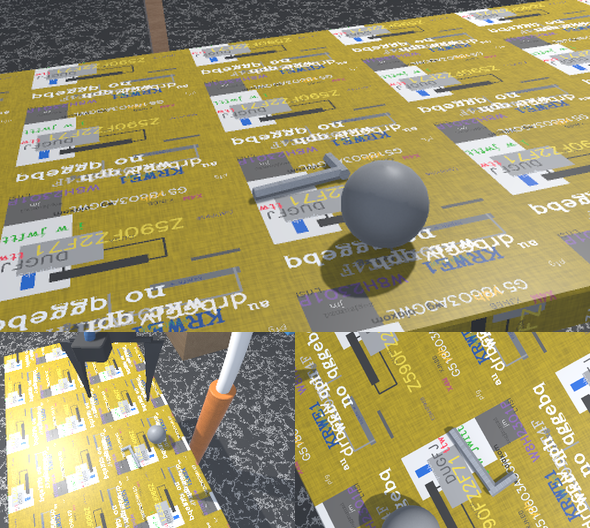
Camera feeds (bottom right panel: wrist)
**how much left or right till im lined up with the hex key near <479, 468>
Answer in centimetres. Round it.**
2 cm to the right

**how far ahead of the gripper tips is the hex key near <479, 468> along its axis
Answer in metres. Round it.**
~0.24 m

